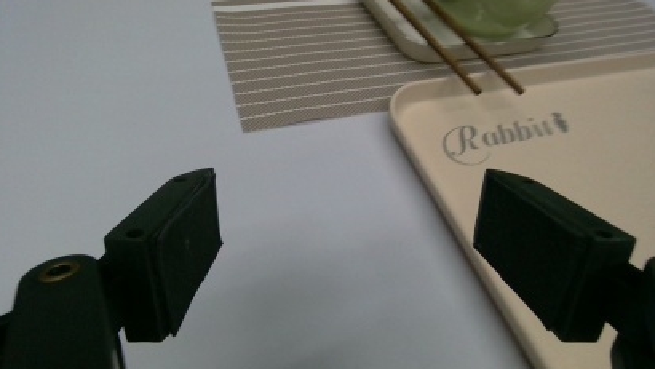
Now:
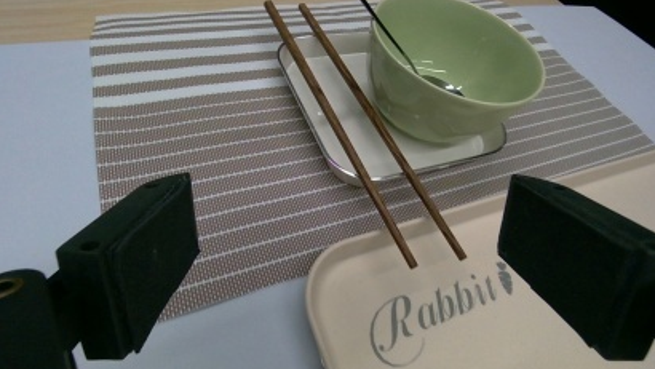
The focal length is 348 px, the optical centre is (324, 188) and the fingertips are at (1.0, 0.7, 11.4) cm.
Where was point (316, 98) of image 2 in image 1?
[392, 2]
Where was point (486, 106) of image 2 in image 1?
out of view
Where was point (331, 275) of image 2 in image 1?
[408, 109]
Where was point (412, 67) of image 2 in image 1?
out of view
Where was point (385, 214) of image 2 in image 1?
[452, 62]
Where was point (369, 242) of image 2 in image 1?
[438, 88]
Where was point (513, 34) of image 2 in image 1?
out of view
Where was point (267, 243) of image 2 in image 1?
[354, 90]
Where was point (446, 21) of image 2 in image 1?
out of view
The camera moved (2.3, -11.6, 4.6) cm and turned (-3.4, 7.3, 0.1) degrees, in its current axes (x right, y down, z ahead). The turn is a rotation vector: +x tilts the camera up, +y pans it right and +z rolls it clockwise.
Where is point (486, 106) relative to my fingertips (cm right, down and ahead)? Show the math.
Same point in image 1: out of view, so can't triangulate
Estimated depth ≈ 19.7 cm
Right of the camera = (x - centre x) × depth / focal length = (486 - 324) × 19.7 / 348 = 9.2 cm
Down from the camera = (y - centre y) × depth / focal length = (106 - 188) × 19.7 / 348 = -4.6 cm
From the fingertips = (right, down, depth) - fingertips = (9.2, -4.6, 19.7) - (1.0, 0.7, 11.4) = (8.2, -5.3, 8.3) cm
If I closed now, would that point be between the fingertips? no
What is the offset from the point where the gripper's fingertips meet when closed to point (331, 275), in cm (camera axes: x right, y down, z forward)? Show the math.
Same point in image 1: (408, 109)
Lens distortion: small
Without the rotation = (408, 109) rotated by (3.4, -7.3, -0.1) degrees = (363, 89)
Shift in y = 89 - 275 = -186 px
Pixels from centre = 89 - 188 = -99 px
Depth = (focal length × move down - pixels from centre × move ahead) / shift = (348 × (-11.6) - (-99) × 4.6) / (-186) = (-4036.8 - (-455.4)) / (-186) = -3581.4 / (-186) = 19.3 cm
Right of the camera = (x - centre x) × depth / focal length = (331 - 324) × 19.3 / 348 = 0.4 cm
Down from the camera = (y - centre y) × depth / focal length = (275 - 188) × 19.3 / 348 = 4.8 cm
From the fingertips = (right, down, depth) - fingertips = (0.4, 4.8, 19.3) - (1.0, 0.7, 11.4) = (-0.6, 4.1, 7.9) cm
If I closed now, would that point be between the fingertips? no
